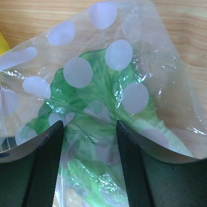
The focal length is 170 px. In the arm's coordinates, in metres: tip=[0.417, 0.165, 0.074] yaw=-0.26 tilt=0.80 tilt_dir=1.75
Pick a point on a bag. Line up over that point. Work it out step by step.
Bag: at (170, 77)
Going straight down, the gripper lands at: (97, 120)
Error right in the picture ≈ 0.064 m
Error up in the picture ≈ 0.041 m
Picture right, in the arm's axes = (cos(yaw), sin(yaw)) = (cos(-0.26), sin(-0.26)) = (0.966, -0.257)
Picture up, in the arm's axes = (-sin(yaw), cos(yaw)) = (0.257, 0.966)
Move = error right × picture right + error up × picture up = 0.064 × (0.966, -0.257) + 0.041 × (0.257, 0.966) = (0.072, 0.023) m
Goal = tip + move = (0.417, 0.165) + (0.072, 0.023) = (0.489, 0.188) m
Length of the move = √(0.072² + 0.023²) = 0.076 m
Already lined up (within 0.02 m)? 0.076 ≥ 0.02, so no
